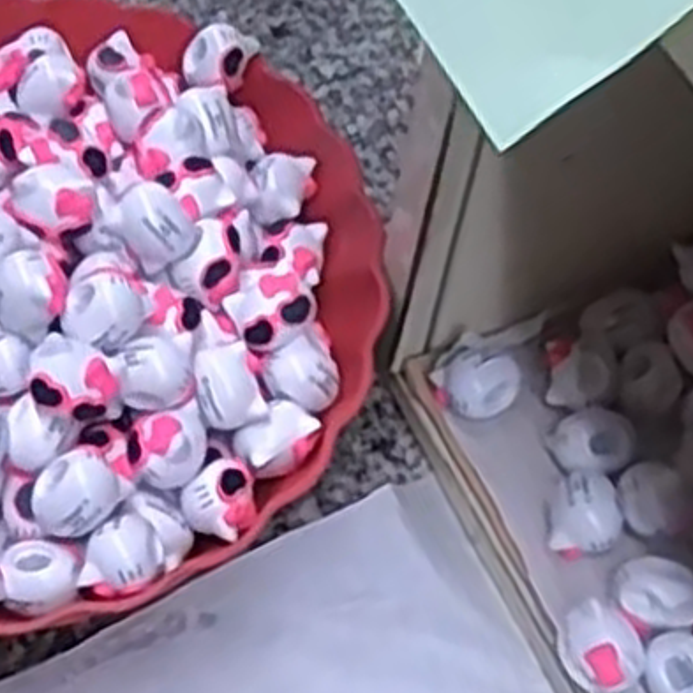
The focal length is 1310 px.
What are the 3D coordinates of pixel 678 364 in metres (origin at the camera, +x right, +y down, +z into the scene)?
(0.108, 0.006, 0.437)

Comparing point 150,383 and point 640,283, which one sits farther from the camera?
point 640,283

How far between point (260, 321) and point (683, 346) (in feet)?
0.454

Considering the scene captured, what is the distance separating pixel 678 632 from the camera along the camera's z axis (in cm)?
38.5

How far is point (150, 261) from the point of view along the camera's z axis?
40.9 cm

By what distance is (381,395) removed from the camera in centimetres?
45.8

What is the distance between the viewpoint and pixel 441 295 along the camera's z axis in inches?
16.59

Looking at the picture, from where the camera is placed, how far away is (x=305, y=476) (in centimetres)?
39.4

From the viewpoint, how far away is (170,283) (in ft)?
1.357

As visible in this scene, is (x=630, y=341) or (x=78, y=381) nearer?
(x=78, y=381)

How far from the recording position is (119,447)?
386mm

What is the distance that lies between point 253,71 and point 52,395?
6.87 inches

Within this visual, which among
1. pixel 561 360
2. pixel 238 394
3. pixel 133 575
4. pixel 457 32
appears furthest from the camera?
pixel 561 360

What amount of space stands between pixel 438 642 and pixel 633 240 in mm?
148

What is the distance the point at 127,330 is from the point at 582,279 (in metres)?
0.158

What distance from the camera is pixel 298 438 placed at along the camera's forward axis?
15.79 inches

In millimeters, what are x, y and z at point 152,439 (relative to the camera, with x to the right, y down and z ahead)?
(-57, 27, 378)

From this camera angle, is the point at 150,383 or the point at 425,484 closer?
the point at 150,383

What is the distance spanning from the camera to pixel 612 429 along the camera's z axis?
0.422 metres

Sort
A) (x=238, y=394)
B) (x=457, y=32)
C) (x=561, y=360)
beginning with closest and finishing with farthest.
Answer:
(x=457, y=32) < (x=238, y=394) < (x=561, y=360)

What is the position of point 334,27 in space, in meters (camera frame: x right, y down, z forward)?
(-0.006, -0.140, 0.577)

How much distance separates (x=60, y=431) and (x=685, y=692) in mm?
192

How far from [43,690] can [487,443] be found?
0.160 meters
